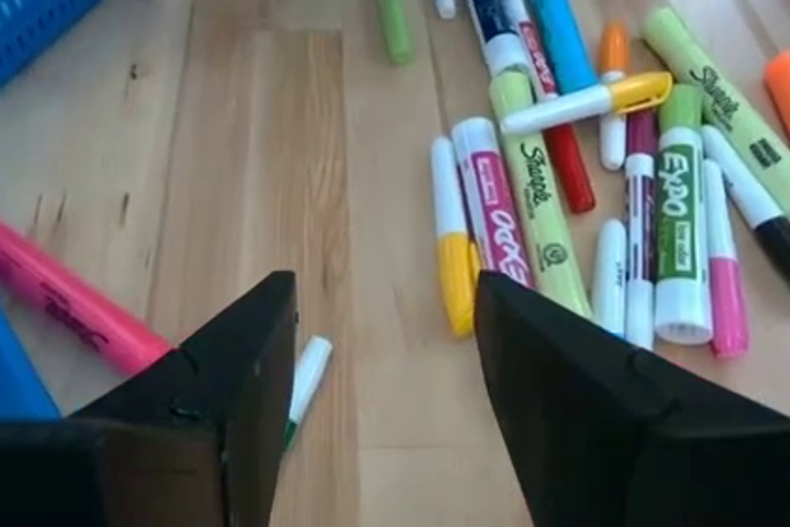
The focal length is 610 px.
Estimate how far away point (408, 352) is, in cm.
21.9
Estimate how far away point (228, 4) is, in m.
0.319
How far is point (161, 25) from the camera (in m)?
0.311
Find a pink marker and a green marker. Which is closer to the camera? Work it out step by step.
Pink marker: pixel (42, 283), depth ≈ 21.6 cm
Green marker: pixel (761, 146), depth ≈ 24.9 cm
Depths: 21.6 < 24.9
Answer: pink marker
